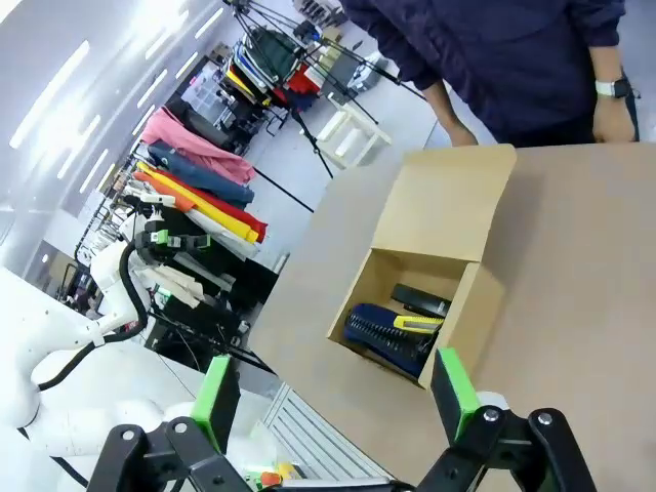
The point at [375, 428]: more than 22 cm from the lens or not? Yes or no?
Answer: Yes.
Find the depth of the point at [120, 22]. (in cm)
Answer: 277.9 cm.
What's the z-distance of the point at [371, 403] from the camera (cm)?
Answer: 58.8 cm.
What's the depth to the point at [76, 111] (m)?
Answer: 3.342 m.
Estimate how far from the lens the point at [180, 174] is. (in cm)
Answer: 182.0 cm.
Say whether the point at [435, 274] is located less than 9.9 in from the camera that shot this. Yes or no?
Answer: No.
